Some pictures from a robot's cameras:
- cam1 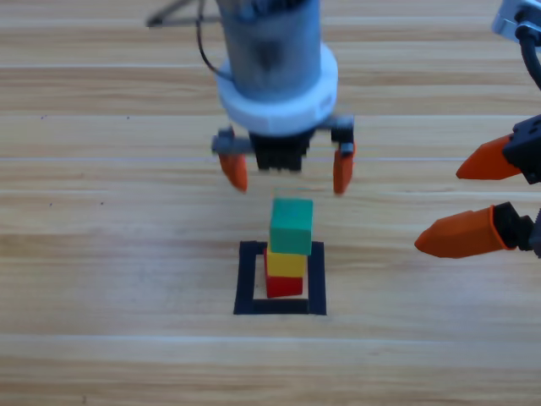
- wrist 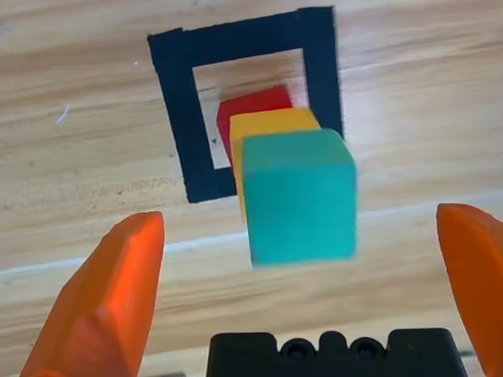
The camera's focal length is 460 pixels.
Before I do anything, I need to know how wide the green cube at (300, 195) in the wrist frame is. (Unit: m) 0.039
